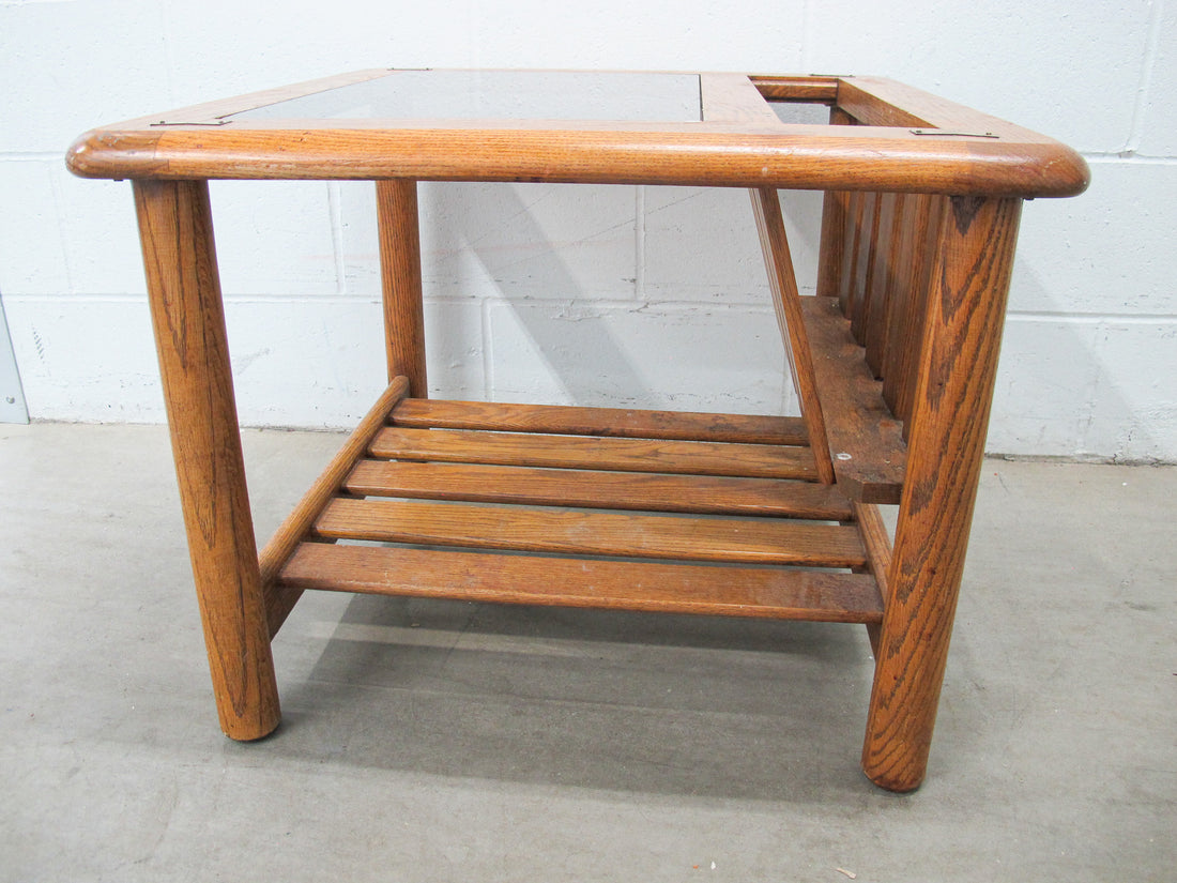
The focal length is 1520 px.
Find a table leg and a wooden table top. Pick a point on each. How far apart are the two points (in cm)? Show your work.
Table leg: pixel (938, 484), depth ≈ 103.2 cm
Wooden table top: pixel (590, 132), depth ≈ 98.8 cm
Difference across the image ≈ 33.0 cm
Depth difference = 103.2 - 98.8 = 4.4 cm
Distance = √(difference across the image² + depth difference²) = √(33.0² + 4.4²) = 33.3 cm
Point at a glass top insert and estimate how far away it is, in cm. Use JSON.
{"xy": [503, 95], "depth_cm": 120.3}
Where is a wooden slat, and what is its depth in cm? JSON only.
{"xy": [587, 580], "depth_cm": 117.8}
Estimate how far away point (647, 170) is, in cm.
96.9
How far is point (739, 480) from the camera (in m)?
1.36
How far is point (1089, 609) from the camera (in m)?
1.37
